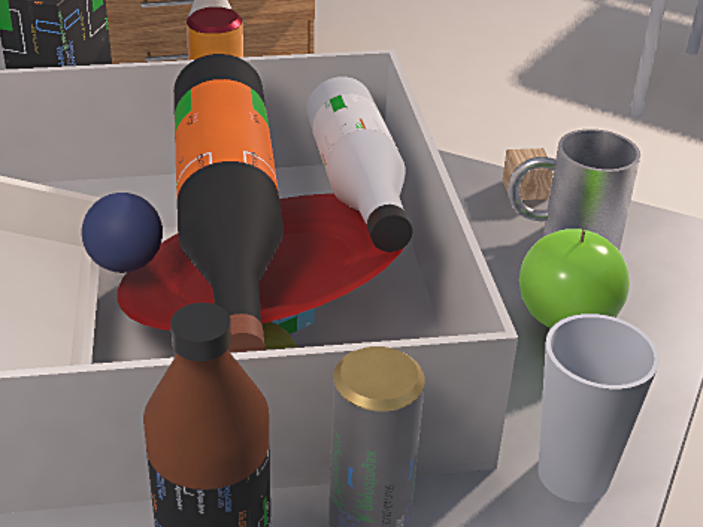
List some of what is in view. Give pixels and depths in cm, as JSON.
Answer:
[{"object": "bottle", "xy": [209, 459], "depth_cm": 55.4}, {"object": "block", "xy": [535, 179], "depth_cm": 100.6}, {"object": "can", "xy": [373, 447], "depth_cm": 63.3}]

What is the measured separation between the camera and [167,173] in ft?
3.378

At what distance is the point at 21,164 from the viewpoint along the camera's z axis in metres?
0.997

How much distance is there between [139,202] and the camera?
2.599 ft

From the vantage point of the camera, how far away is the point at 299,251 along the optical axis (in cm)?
85.2

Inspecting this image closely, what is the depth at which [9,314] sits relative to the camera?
80.9cm

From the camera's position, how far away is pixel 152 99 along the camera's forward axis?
0.978 m

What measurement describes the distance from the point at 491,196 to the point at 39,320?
1.431 feet

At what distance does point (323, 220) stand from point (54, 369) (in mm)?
304

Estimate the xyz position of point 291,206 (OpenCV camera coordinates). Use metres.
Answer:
(-0.051, -0.048, 0.915)

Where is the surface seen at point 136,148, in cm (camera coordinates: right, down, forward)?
(-20.2, -10.8, 100.7)

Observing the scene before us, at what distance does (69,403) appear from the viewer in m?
0.658

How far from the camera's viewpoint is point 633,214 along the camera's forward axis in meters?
1.007

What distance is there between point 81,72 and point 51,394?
0.394 metres
